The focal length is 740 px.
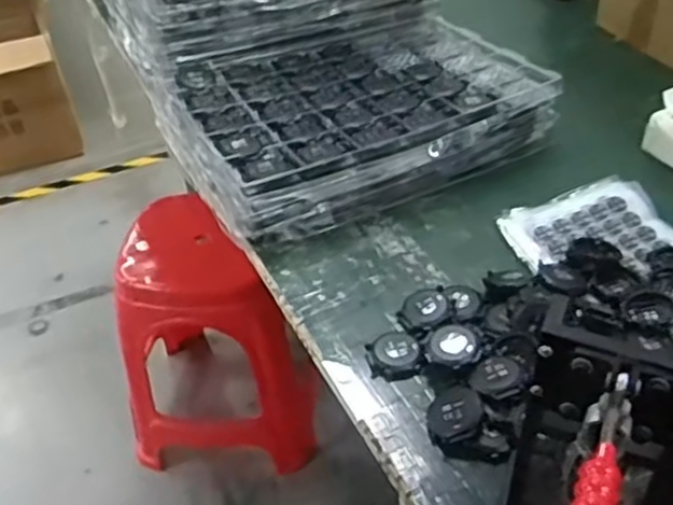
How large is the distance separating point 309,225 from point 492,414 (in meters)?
0.31

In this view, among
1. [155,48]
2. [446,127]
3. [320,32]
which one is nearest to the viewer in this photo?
[446,127]

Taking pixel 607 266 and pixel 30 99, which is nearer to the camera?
pixel 607 266

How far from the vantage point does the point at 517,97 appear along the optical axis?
0.90m

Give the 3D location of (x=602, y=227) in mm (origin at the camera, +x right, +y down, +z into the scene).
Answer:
(293, -27, 794)

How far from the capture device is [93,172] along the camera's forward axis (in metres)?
2.25

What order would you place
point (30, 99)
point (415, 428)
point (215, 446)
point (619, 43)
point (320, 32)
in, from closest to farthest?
point (415, 428)
point (320, 32)
point (619, 43)
point (215, 446)
point (30, 99)

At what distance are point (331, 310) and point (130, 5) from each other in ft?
1.82

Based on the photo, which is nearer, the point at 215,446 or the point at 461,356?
the point at 461,356

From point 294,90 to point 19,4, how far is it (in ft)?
5.15

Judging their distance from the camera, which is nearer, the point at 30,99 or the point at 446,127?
the point at 446,127

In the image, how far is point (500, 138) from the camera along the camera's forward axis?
91.4cm

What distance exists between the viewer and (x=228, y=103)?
89.8 centimetres

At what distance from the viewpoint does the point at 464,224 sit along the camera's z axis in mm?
845

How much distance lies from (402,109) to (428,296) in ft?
0.94

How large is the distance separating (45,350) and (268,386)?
0.65 metres

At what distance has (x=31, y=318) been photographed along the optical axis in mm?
1783

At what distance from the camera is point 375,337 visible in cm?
69.2

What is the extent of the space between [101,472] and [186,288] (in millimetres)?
443

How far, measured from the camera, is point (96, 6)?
1.30m

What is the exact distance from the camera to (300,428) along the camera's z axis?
4.473 feet

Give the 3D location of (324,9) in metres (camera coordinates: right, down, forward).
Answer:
(-0.016, -0.340, 1.034)

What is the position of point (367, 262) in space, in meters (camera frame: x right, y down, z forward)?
(0.033, 0.010, 0.778)
